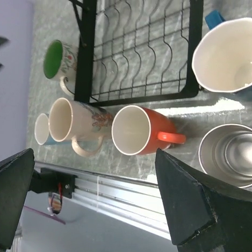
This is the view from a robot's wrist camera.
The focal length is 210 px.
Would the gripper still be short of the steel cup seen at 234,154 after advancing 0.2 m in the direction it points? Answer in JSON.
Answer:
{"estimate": false}
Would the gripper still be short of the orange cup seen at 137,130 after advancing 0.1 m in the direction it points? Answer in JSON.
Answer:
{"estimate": true}
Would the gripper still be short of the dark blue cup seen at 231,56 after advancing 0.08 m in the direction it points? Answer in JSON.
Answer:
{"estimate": true}
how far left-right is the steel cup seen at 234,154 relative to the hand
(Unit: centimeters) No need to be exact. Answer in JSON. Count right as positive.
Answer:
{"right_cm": 20}
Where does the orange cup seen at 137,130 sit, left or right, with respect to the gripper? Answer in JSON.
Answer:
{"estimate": "right"}
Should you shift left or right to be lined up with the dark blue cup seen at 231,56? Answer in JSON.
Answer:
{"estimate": "right"}
